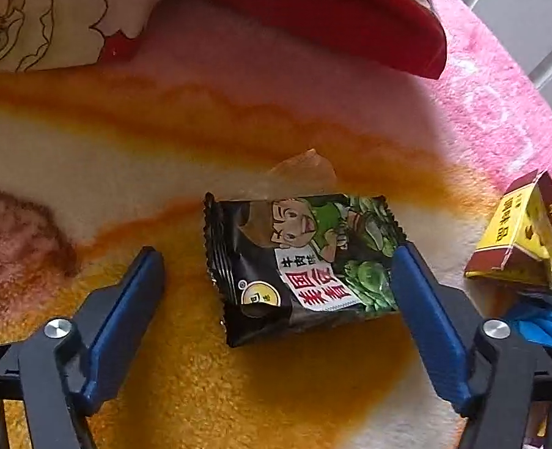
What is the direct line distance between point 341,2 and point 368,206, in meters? 0.092 meters
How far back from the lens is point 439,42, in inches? 5.8 inches
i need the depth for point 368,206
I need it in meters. 0.136 meters
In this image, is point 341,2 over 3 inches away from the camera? yes
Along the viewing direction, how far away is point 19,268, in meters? 0.106 meters
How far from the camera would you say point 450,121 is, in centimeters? 19.2 centimeters
